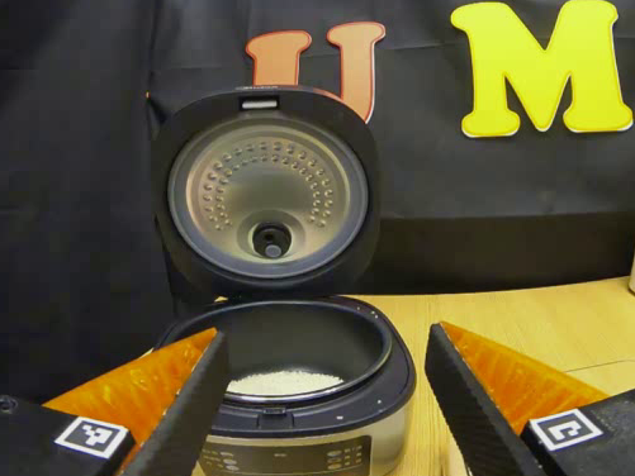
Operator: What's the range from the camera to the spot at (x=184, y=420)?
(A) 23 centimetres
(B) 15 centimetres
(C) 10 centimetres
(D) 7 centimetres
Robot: C
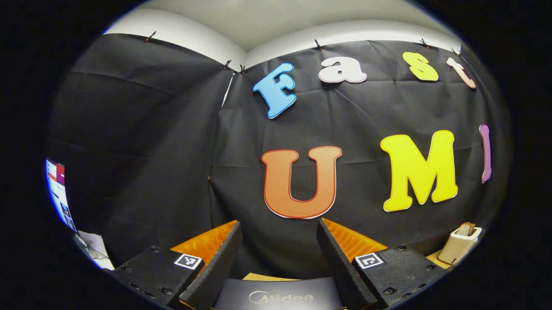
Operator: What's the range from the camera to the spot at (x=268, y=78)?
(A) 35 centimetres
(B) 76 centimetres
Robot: B
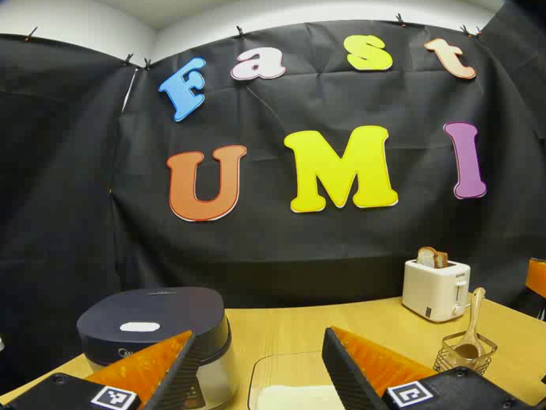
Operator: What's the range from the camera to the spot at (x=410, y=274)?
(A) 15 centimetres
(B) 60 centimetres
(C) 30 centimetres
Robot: B
